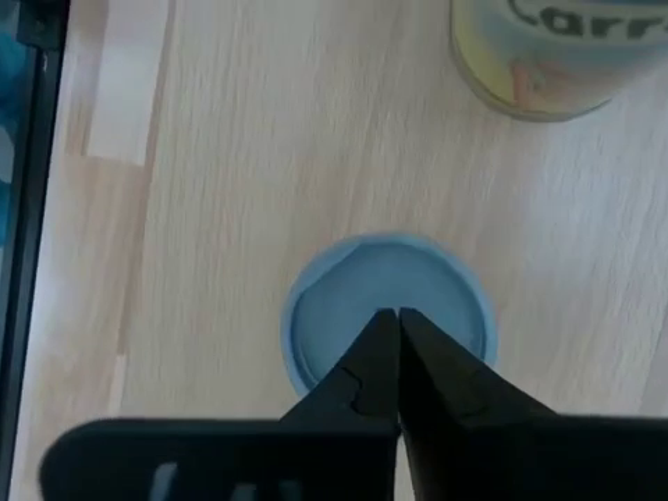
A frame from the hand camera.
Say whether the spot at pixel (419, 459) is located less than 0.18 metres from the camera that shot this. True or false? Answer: true
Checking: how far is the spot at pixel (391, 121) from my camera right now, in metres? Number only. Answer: 0.163
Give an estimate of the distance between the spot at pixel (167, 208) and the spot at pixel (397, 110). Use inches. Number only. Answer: 3.8
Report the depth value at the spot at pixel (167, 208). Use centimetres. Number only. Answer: 18.3
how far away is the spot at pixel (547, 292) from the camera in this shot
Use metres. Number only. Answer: 0.157
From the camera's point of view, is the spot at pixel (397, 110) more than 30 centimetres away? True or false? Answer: false
